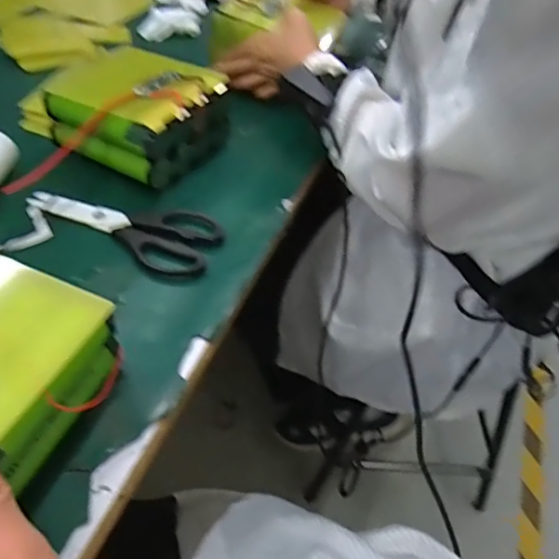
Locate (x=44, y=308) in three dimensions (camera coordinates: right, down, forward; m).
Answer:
(-0.156, 0.019, 0.363)

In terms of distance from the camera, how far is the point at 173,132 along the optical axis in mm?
545

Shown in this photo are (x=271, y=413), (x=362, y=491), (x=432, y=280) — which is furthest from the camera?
(x=362, y=491)

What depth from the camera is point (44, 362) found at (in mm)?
342

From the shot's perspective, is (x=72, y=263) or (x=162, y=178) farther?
(x=162, y=178)

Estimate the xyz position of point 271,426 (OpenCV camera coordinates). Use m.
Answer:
(-0.016, 0.284, 1.064)

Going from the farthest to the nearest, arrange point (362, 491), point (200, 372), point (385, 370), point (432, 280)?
point (362, 491)
point (385, 370)
point (432, 280)
point (200, 372)

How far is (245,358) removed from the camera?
3.273 ft

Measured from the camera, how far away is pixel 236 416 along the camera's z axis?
1.047m

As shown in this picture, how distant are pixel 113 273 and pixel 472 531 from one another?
985 mm

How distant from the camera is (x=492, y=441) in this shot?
1055 mm

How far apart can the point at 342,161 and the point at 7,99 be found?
0.429 meters

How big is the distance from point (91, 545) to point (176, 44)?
0.719m

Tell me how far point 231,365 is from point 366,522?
471 mm

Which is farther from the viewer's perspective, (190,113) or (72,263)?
(190,113)

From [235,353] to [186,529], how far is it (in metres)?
0.476

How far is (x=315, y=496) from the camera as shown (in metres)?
1.120

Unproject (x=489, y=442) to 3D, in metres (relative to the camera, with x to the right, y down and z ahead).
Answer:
(0.410, 0.318, 1.088)

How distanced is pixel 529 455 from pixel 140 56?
3.523 feet

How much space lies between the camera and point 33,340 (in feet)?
1.143

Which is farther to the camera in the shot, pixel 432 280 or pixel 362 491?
pixel 362 491

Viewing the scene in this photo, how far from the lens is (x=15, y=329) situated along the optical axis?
34.9cm

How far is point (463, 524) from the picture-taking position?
1129 mm
